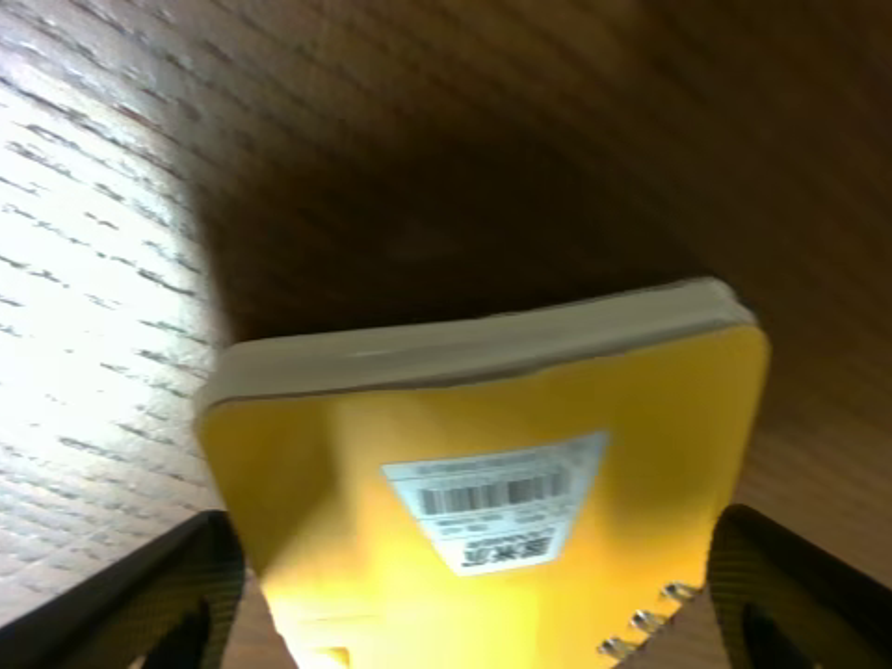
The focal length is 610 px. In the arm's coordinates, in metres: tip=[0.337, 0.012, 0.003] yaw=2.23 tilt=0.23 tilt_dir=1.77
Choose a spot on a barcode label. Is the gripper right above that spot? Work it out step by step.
Barcode label: pixel (495, 465)
Going straight down, the gripper lands at: (468, 553)
Error right in the image ≈ 0.004 m
Error up in the image ≈ 0.021 m
Image right, in the arm's axes = (cos(yaw), sin(yaw)) = (cos(2.23), sin(2.23)) = (-0.612, 0.790)
Image up, in the arm's axes = (-sin(yaw), cos(yaw)) = (-0.790, -0.612)
Move = error right × image right + error up × image up = 0.004 × (-0.612, 0.790) + 0.021 × (-0.790, -0.612) = (-0.019, -0.010) m
Goal = tip + move = (0.337, 0.012) + (-0.019, -0.010) = (0.318, 0.002) m
Length of the move = √((-0.019)² + (-0.010)²) = 0.021 m
Lined up (within 0.02 m)? 0.021 ≥ 0.02, so no
